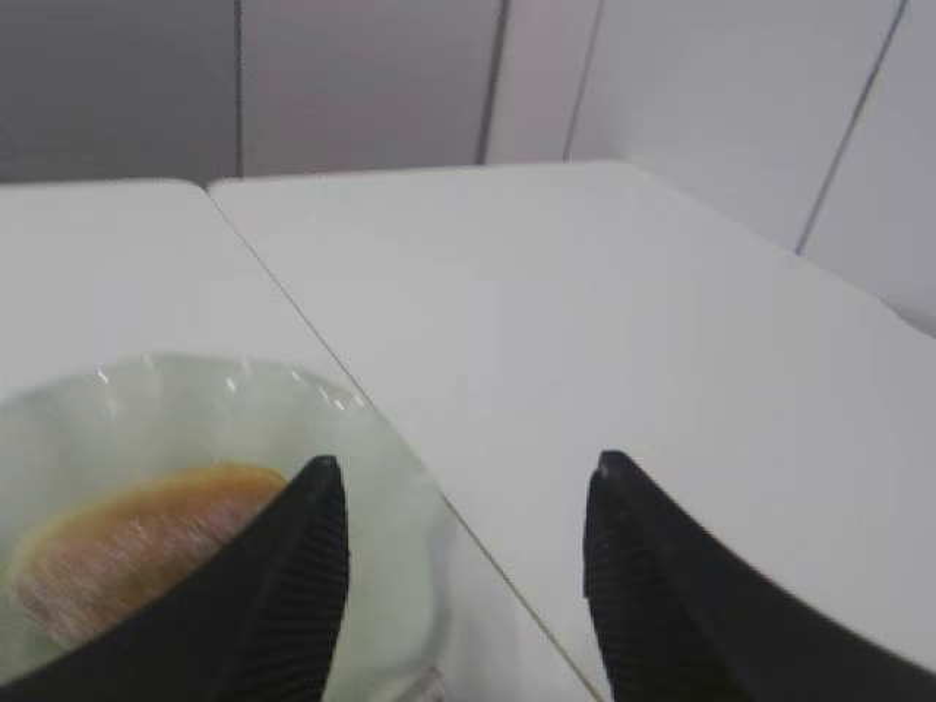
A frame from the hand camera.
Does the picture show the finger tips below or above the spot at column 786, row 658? above
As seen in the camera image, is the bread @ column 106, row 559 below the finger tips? yes
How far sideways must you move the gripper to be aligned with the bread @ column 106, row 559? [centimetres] 13 left
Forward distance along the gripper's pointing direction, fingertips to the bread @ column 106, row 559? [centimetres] 12
